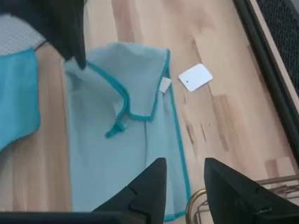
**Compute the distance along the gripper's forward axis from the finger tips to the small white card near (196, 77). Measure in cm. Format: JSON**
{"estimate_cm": 28.0}

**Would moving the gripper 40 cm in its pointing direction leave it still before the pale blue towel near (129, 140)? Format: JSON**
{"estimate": false}

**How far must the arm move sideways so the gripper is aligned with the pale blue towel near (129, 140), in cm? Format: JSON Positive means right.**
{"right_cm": -6.2}

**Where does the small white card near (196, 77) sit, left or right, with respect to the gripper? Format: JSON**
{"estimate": "right"}

